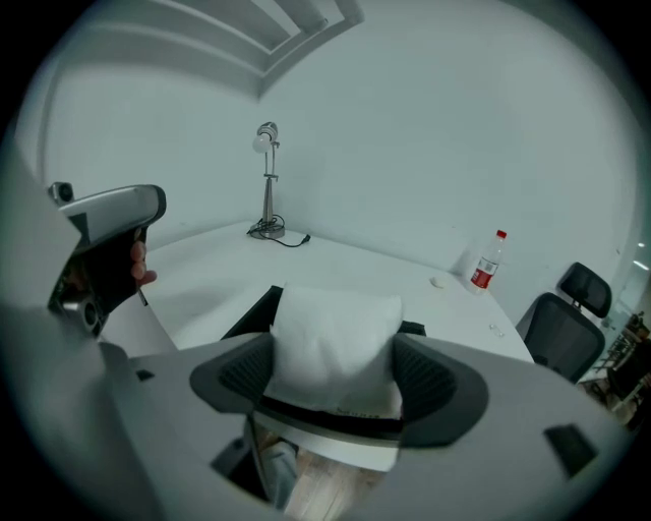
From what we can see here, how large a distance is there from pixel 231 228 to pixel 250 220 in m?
0.18

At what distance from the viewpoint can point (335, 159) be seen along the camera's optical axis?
1.834ft

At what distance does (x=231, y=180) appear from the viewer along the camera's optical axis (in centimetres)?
65.4

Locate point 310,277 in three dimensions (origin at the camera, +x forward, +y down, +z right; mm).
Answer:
(408, 48, -49)

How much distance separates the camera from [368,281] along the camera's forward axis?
42.4cm

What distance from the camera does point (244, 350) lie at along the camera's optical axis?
6.0 cm

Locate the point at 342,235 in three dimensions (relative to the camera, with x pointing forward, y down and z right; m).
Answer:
(0.665, -0.104, 0.058)

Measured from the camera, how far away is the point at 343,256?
21.24 inches

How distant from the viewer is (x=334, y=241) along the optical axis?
0.69 m

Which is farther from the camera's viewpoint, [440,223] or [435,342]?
[440,223]

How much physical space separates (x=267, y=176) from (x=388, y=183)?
0.46m

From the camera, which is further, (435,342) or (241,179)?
(241,179)

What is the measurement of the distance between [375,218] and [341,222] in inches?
5.78

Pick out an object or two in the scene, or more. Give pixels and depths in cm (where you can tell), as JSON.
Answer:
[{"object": "tissue pack", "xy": [331, 341], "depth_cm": 8.0}, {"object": "chair", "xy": [563, 304]}, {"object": "bottle", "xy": [488, 262]}, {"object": "lamp", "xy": [270, 175], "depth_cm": 52.6}, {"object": "container", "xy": [252, 310], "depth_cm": 15.6}]

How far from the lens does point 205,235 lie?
1.830 feet

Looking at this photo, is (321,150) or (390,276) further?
(321,150)

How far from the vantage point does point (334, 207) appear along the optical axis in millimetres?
633

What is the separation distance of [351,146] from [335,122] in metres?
0.13
